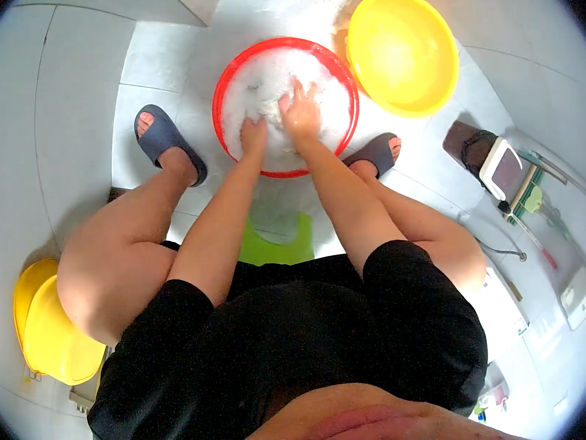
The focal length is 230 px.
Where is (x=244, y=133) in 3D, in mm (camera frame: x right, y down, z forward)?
(-115, -205, 500)

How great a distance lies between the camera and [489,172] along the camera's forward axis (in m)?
0.520

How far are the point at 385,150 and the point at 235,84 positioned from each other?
1.664 ft

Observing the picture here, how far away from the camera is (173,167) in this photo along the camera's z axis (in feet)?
1.672

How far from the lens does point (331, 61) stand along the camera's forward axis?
1.424 ft

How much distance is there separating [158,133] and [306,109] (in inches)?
15.81

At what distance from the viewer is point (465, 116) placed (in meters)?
0.642

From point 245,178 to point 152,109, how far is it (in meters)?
0.382

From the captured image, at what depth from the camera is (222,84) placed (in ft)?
1.405

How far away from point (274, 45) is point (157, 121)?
14.43 inches

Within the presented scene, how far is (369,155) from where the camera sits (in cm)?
68.8

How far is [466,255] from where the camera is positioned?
31.7 cm

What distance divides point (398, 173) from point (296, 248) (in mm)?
469

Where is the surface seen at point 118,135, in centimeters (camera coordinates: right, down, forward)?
(-52.6, -25.4, 49.7)

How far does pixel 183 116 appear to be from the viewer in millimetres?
533

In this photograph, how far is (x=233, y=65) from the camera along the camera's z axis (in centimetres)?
39.8

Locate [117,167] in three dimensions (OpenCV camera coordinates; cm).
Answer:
(-57.4, -17.0, 56.1)
